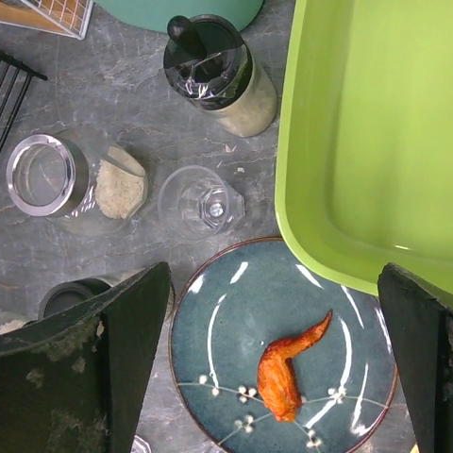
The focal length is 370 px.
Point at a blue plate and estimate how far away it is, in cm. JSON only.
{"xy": [253, 296], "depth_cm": 35.6}
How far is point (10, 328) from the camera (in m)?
0.408
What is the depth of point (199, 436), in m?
0.378
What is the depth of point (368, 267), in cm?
29.5
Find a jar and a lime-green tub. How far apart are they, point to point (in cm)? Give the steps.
Jar: at (73, 178), depth ≈ 29.0 cm
Lime-green tub: at (428, 156), depth ≈ 33.0 cm
Gap in the image plane ≈ 29.9 cm
Depth gap = 33.0 − 29.0 = 4.0 cm
Straight-line distance = √(gap in the image plane² + depth gap²) = √(29.9² + 4.0²) = 30.2 cm
